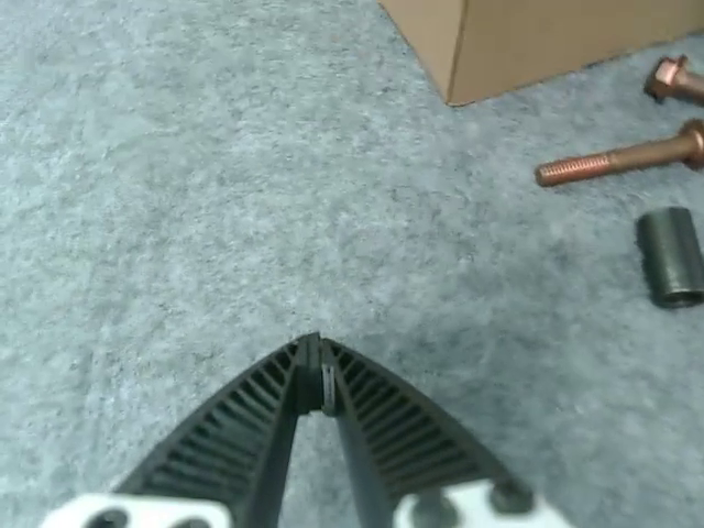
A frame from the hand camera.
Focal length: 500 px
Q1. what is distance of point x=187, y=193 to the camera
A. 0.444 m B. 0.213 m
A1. B. 0.213 m

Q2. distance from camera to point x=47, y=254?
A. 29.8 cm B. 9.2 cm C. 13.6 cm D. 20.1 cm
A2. D. 20.1 cm

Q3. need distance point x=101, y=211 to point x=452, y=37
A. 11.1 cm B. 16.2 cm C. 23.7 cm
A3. B. 16.2 cm

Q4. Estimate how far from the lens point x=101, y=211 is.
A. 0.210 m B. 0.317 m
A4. A. 0.210 m

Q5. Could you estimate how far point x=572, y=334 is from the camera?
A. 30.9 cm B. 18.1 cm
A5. B. 18.1 cm

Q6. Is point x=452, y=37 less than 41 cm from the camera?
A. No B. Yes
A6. B. Yes

